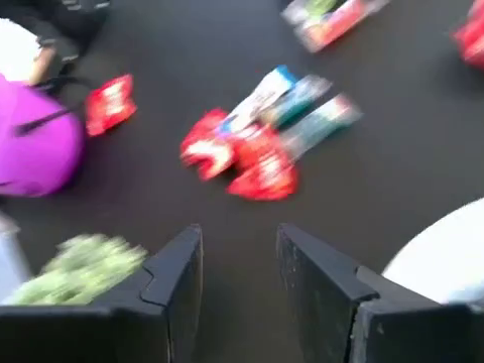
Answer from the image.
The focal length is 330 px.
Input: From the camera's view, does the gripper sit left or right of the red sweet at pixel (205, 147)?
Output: Right.
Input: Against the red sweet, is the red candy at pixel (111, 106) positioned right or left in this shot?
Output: Left.
